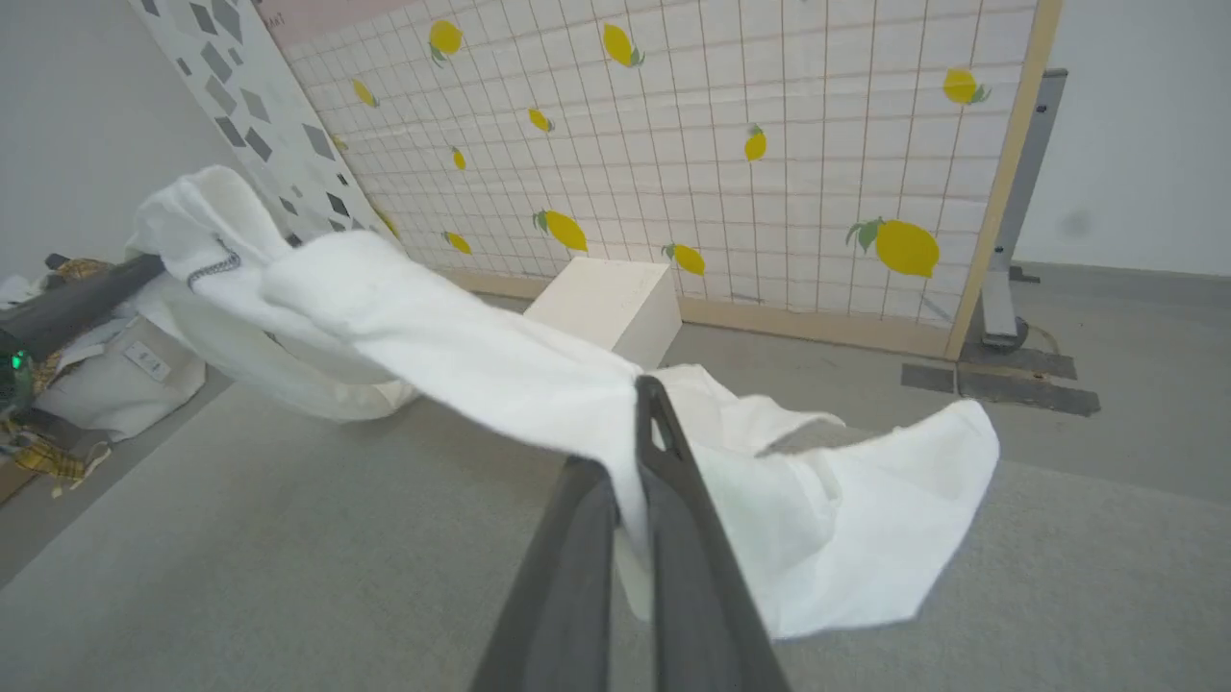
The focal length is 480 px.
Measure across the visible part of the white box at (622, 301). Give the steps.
Actual size ≈ 25.8 cm
Edge pixels: (559, 274), (679, 327)
Apparent size = √((679 - 559)² + (327 - 274)²) = 131 px
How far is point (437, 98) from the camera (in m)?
0.864
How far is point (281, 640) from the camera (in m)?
0.275
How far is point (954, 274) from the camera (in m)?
0.651
